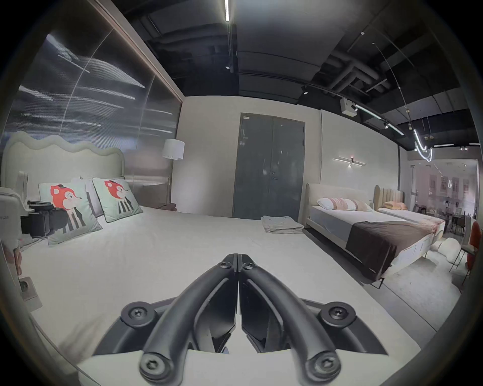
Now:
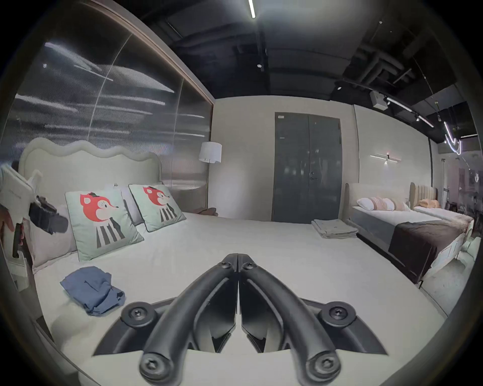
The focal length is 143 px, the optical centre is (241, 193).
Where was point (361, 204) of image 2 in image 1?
[320, 203]
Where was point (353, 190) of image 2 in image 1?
[313, 190]
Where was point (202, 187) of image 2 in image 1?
[165, 184]
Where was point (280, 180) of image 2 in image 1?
[241, 178]
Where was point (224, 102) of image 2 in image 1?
[192, 100]
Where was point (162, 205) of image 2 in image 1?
[121, 198]
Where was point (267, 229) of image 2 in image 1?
[214, 223]
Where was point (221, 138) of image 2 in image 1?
[185, 135]
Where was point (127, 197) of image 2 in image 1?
[90, 189]
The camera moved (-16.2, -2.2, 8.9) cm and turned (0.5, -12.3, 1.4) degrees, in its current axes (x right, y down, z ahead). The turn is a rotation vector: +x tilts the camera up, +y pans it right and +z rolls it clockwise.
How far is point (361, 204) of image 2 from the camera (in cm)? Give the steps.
Same point in image 1: (320, 203)
Lens distortion: too large to triangulate
Estimated depth ≈ 204.3 cm
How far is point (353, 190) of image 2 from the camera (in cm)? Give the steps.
Same point in image 1: (313, 190)
Lens distortion: too large to triangulate
Estimated depth ≈ 222.6 cm
